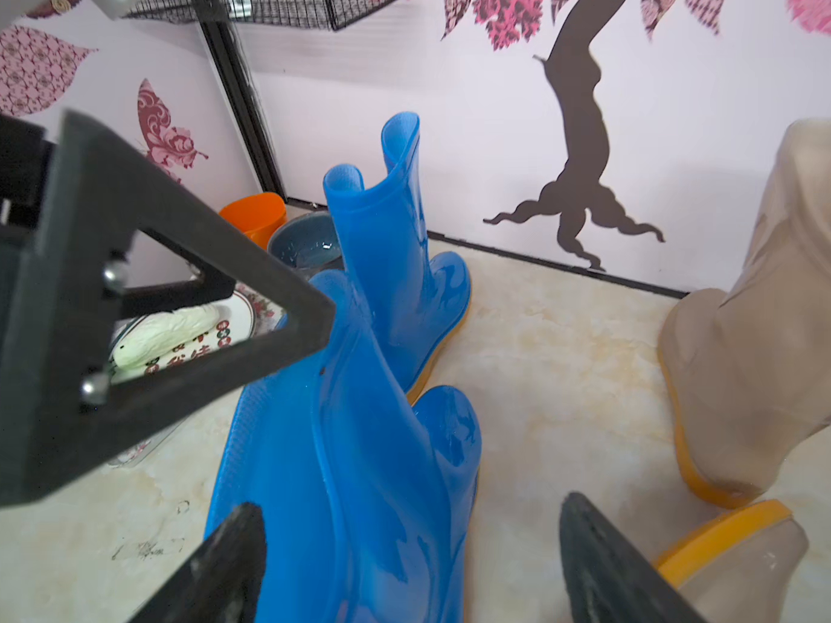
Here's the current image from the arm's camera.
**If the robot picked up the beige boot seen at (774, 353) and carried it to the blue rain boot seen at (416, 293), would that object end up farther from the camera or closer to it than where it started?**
Farther

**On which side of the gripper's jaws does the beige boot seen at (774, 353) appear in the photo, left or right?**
Right

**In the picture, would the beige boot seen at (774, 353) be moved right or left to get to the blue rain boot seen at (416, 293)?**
Left

